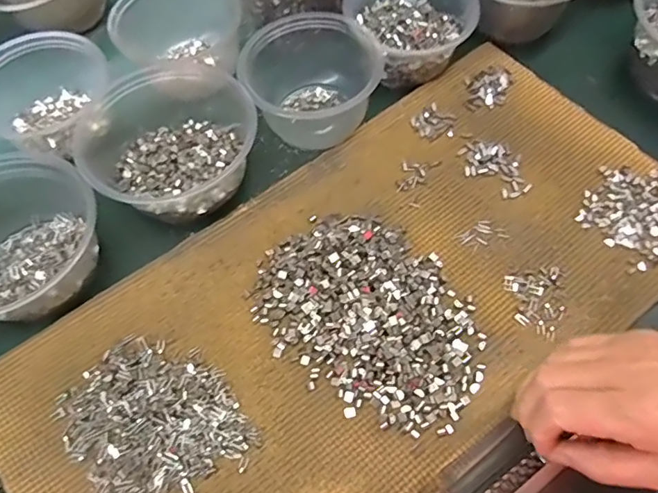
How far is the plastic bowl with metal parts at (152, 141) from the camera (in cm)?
40.6
